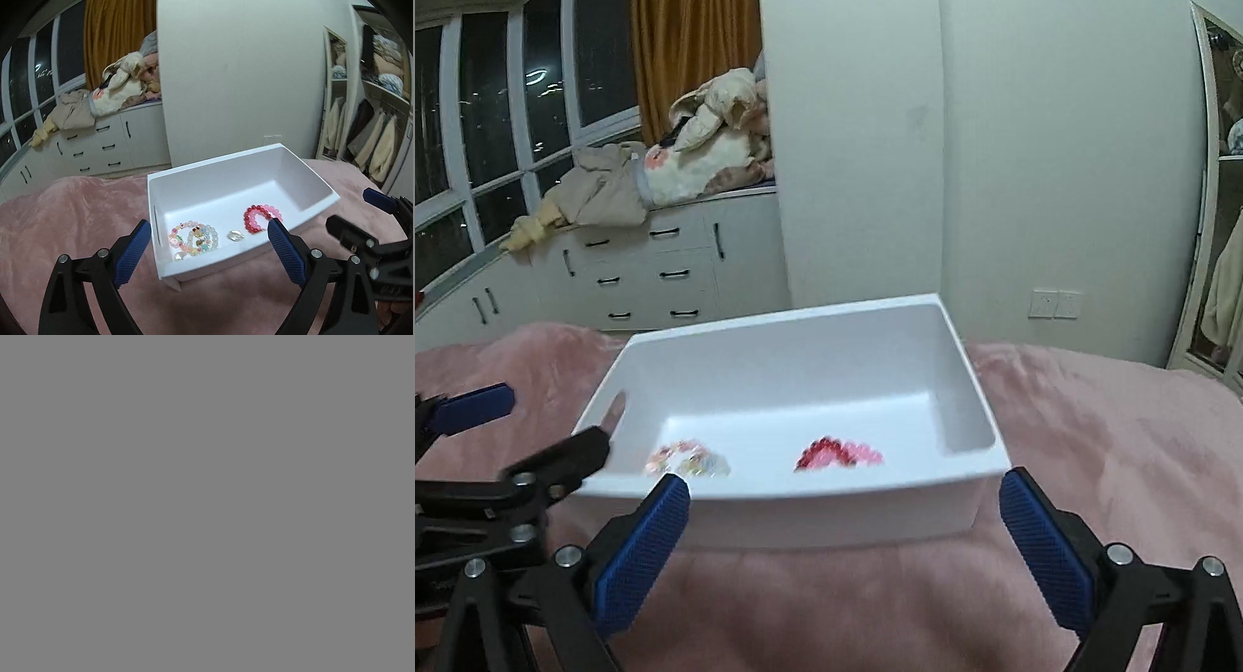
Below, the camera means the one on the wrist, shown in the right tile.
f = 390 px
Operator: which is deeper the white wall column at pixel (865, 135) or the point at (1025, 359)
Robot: the white wall column at pixel (865, 135)
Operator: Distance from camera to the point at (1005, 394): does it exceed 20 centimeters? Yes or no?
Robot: yes
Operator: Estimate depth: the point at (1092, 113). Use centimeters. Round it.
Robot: ~67 centimeters
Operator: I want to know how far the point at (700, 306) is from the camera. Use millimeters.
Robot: ~1432 millimeters
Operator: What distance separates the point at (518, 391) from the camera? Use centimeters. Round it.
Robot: ~38 centimeters
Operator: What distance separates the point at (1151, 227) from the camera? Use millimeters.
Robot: ~788 millimeters
